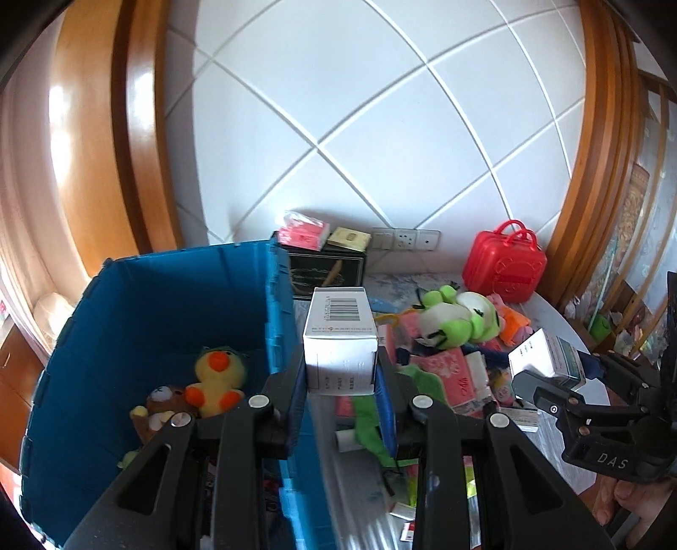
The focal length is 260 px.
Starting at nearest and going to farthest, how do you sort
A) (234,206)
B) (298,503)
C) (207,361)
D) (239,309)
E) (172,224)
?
(298,503) < (207,361) < (239,309) < (172,224) < (234,206)

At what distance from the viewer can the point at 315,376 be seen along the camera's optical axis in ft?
0.366

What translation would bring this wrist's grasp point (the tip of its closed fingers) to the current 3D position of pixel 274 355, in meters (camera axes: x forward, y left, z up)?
(0.141, 0.068, -0.041)

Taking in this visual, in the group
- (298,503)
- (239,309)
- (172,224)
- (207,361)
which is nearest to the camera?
(298,503)

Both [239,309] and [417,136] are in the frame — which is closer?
[239,309]

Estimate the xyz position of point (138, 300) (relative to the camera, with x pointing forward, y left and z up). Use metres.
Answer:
(0.465, 0.456, -0.034)

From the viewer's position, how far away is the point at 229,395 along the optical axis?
17.38 inches

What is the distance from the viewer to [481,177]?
0.729m

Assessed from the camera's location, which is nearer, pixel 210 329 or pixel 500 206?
pixel 210 329

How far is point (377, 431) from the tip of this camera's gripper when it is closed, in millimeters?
383

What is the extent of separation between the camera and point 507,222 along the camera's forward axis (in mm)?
730

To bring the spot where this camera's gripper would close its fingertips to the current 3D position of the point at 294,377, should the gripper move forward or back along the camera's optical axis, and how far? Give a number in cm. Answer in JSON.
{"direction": "back", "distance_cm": 3.6}

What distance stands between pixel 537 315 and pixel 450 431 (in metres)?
1.036

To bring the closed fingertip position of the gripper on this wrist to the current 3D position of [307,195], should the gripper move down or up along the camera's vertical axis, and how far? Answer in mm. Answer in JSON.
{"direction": "up", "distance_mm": 301}

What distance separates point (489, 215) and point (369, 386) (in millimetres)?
945

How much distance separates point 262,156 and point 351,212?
319 millimetres

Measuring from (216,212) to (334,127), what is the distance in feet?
1.425

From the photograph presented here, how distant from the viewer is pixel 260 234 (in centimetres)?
79.2

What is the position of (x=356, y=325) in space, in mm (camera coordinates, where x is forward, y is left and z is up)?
(115, -9, -18)

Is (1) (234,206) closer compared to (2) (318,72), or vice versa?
(2) (318,72)

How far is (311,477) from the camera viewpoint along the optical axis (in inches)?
7.09

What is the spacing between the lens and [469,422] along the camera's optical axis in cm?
6.9

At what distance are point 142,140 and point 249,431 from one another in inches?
29.10

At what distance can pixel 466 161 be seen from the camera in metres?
0.693

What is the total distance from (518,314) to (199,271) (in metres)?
0.865

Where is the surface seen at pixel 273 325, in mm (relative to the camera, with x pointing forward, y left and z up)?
(307, 78, -49)

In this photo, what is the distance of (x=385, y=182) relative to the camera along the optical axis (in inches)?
28.64
